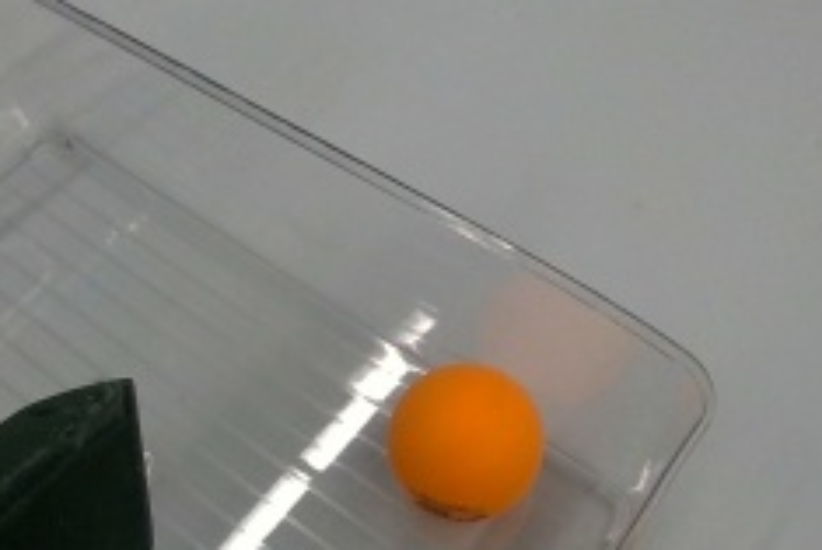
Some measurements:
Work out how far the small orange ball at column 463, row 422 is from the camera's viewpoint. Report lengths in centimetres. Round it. 18 centimetres.
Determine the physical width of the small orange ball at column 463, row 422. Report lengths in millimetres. 37 millimetres.
